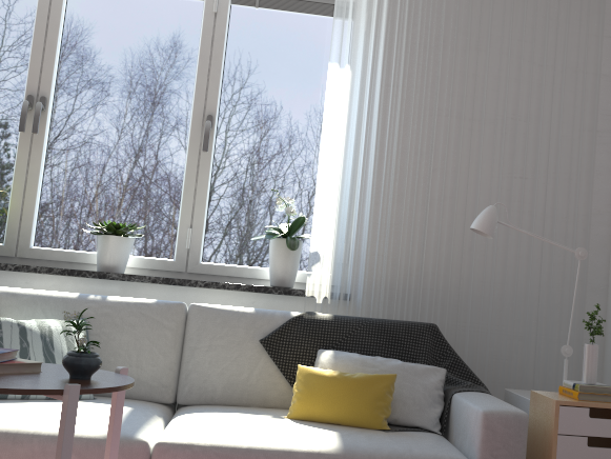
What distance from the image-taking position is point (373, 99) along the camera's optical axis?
4190 mm

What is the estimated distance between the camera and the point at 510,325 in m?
4.16

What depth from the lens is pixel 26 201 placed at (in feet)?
14.4

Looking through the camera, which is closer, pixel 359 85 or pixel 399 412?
pixel 399 412

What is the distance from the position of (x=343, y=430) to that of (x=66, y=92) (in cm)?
218

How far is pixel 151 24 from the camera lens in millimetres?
4509

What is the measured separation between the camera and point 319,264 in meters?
4.16

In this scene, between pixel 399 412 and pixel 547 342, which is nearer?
pixel 399 412

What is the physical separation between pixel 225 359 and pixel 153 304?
0.38 m

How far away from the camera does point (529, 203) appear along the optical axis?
4.20 m

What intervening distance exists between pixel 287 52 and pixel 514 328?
1709mm

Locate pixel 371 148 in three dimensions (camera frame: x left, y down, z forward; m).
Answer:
(-0.30, -0.36, 4.18)

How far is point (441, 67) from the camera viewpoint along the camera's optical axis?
4242 mm

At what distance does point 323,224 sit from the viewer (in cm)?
417

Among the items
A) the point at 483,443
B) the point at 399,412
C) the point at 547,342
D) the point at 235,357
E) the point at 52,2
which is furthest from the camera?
the point at 52,2

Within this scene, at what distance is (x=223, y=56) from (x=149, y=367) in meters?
1.56

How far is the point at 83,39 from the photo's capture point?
449cm

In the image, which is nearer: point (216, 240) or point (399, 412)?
point (399, 412)

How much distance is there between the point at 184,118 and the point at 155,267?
0.72m

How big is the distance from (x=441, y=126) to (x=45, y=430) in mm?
2146

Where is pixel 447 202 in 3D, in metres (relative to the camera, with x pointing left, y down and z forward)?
(-0.64, -0.12, 4.20)

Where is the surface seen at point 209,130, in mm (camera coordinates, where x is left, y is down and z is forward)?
(442, -463, 4375)

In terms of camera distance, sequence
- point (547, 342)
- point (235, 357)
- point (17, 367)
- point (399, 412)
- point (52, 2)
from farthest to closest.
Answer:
1. point (52, 2)
2. point (547, 342)
3. point (235, 357)
4. point (399, 412)
5. point (17, 367)
